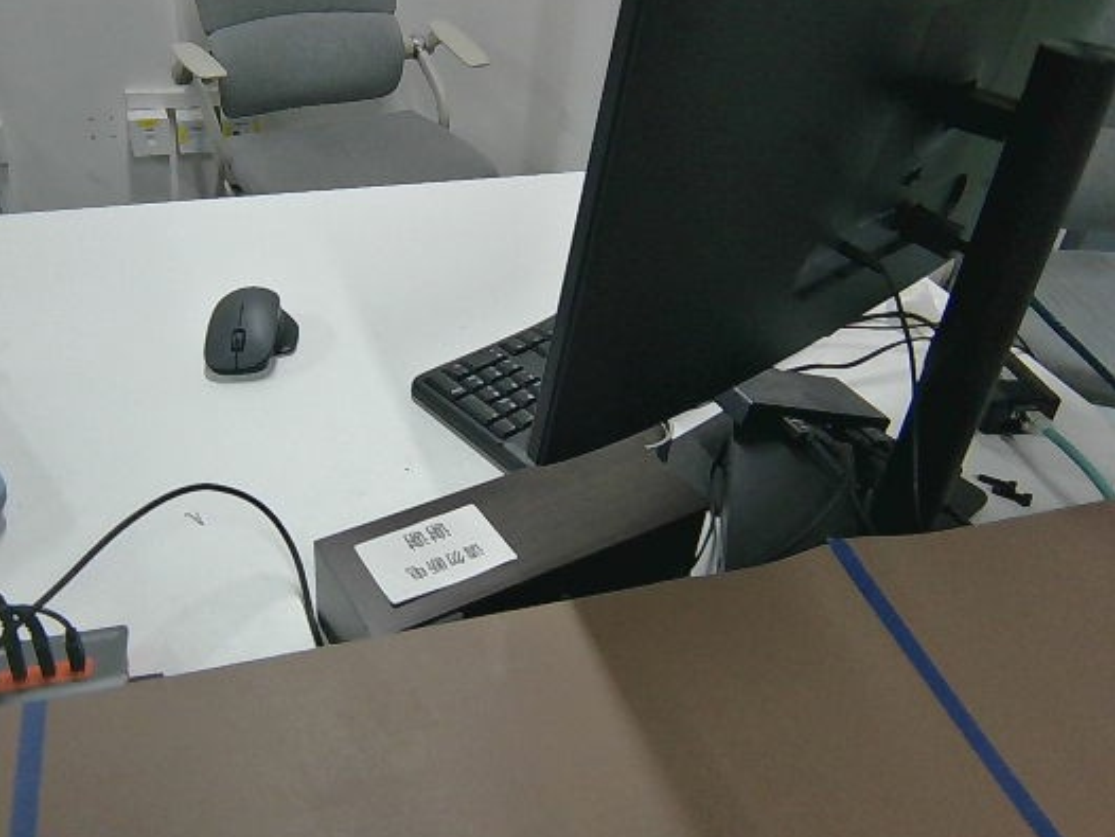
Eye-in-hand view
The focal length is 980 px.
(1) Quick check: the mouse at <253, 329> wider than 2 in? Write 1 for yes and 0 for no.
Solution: 1
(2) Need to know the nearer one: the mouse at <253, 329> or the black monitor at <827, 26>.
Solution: black monitor
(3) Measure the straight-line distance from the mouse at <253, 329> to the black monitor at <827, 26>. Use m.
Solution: 0.502
